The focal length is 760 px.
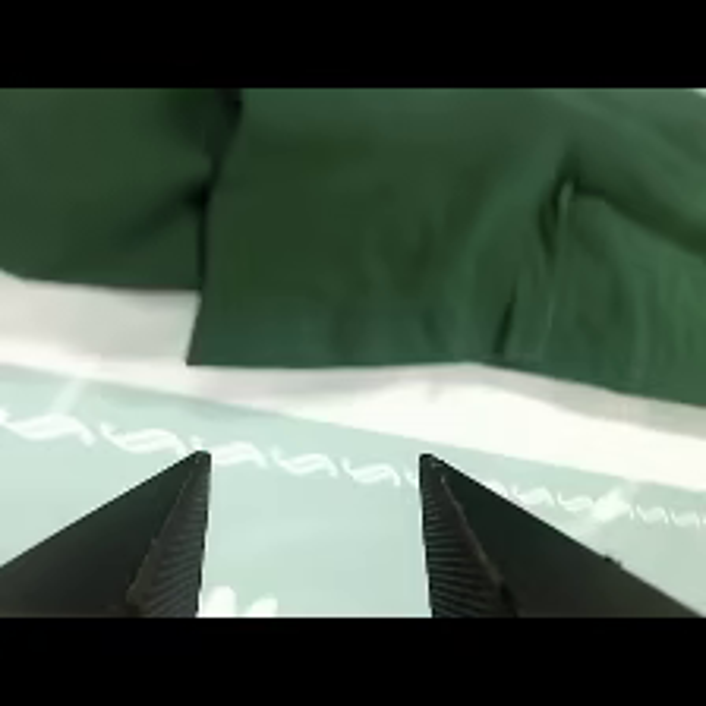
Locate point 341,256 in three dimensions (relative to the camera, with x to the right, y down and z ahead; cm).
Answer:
(0.5, -4.4, 30.4)

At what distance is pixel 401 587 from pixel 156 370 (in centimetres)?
15.7

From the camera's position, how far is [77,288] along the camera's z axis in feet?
0.837

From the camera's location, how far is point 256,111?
0.910 ft

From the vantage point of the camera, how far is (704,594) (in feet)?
1.584

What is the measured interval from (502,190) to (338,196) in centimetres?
8.4

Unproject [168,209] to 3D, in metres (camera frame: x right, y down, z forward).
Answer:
(-0.057, -0.055, 0.267)

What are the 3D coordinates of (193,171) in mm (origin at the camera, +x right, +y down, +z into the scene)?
(-48, -69, 270)

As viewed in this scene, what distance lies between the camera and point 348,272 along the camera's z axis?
30.6cm

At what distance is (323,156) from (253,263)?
0.052m

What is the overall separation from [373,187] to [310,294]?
2.09 inches

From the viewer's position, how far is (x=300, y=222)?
0.294 metres

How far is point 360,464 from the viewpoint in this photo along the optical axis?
1.070 feet

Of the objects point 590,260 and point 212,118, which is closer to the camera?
point 212,118

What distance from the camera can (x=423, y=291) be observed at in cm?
32.4

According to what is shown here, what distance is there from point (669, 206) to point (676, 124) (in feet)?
0.143

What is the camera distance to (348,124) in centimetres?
29.9

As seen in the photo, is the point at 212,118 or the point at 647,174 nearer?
the point at 212,118

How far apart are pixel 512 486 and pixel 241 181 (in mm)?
204

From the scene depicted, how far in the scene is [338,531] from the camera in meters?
0.324
